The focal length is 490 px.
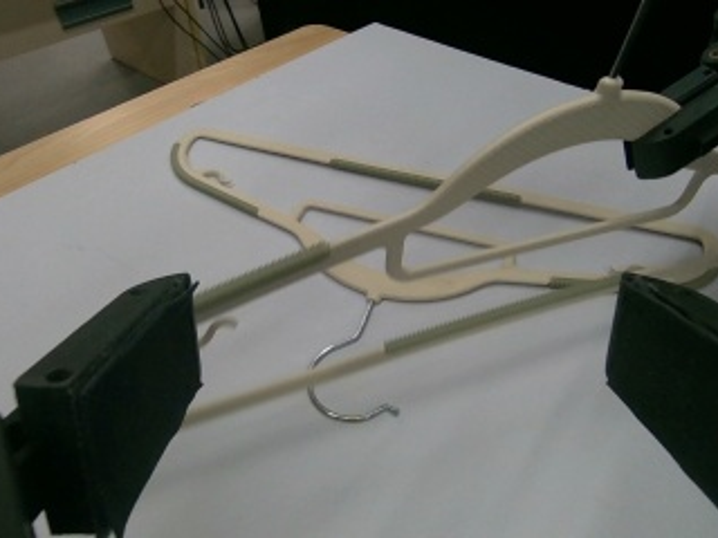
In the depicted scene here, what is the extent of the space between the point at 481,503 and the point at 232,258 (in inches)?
8.04

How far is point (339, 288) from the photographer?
30.2 cm

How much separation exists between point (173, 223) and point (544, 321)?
0.832 feet

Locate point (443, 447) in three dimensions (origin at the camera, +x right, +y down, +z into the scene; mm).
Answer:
(40, 86, 234)

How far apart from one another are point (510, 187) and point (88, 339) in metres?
0.35

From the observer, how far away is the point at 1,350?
0.27 m

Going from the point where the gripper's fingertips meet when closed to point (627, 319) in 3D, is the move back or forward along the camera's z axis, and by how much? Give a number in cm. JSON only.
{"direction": "back", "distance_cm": 2.4}

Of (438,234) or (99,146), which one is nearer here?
(438,234)

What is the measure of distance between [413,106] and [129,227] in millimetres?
273

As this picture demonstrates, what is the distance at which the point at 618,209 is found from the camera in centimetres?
35.7

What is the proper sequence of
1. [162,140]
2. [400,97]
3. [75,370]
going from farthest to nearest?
1. [400,97]
2. [162,140]
3. [75,370]

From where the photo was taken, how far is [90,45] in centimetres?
196.2

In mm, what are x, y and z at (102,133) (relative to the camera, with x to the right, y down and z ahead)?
(-244, -129, 457)

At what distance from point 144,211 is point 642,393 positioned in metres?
0.34

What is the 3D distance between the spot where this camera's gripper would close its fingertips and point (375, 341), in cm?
16.5

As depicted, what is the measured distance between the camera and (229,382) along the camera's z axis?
256mm

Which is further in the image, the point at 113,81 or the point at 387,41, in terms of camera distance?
the point at 113,81

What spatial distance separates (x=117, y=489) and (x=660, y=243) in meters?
0.36

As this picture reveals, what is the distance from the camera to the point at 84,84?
1737mm

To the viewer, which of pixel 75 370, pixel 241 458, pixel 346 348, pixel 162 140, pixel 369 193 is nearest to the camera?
pixel 75 370

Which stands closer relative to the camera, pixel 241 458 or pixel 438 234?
pixel 241 458

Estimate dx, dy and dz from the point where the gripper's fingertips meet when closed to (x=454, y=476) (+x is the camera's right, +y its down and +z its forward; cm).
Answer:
(3.6, 8.8, 11.1)

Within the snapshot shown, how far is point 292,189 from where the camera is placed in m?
0.37

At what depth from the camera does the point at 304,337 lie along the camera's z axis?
277 mm

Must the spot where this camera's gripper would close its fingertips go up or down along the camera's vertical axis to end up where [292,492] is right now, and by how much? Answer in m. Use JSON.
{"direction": "down", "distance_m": 0.093}

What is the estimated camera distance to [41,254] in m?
0.32

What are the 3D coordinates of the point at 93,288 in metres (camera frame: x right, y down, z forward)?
(-0.165, 0.012, 0.299)
